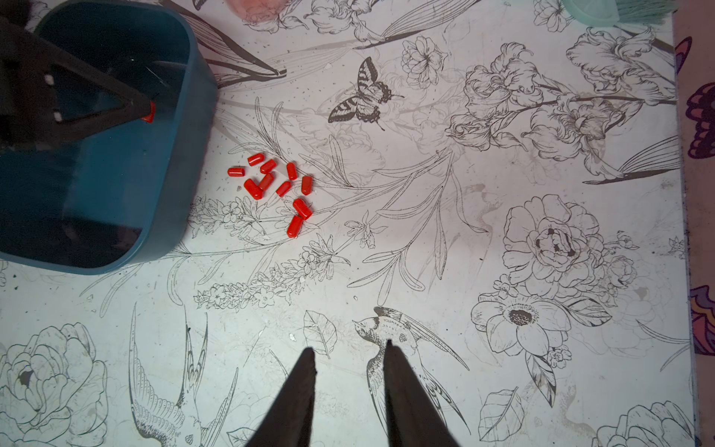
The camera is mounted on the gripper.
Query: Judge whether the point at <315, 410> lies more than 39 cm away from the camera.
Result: No
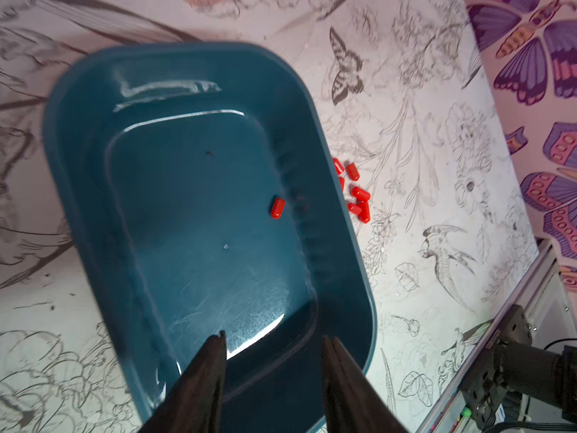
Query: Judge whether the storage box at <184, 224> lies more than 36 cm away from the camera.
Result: No
